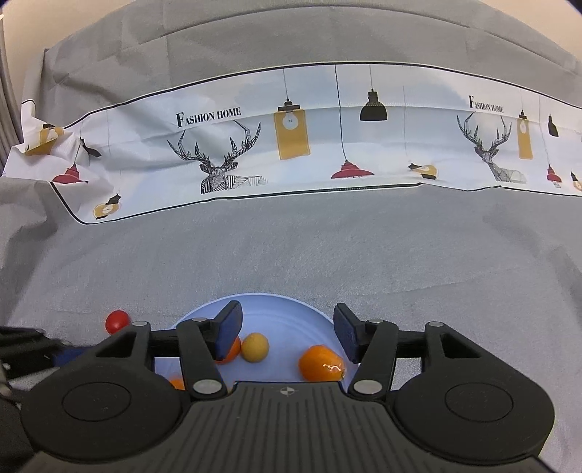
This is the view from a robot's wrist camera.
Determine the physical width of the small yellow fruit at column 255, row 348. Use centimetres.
2.7 centimetres
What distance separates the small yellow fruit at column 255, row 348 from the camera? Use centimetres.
23.7 centimetres
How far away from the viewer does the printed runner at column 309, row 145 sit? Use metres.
0.521 metres
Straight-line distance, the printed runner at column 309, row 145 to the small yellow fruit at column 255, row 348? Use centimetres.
41.7 centimetres
